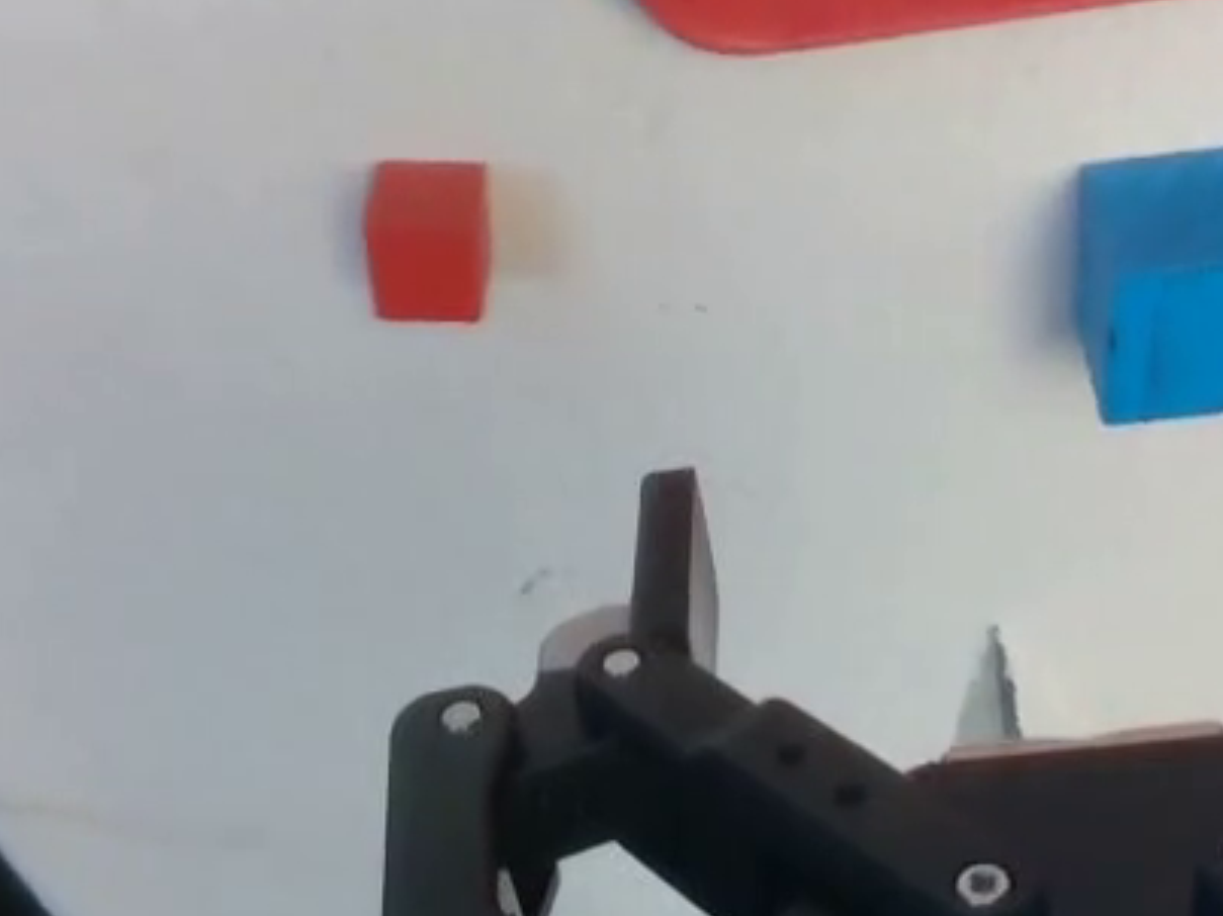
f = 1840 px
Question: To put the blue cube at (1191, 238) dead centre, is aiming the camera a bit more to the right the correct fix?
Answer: yes

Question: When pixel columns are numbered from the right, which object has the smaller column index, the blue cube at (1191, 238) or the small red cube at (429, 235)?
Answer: the blue cube

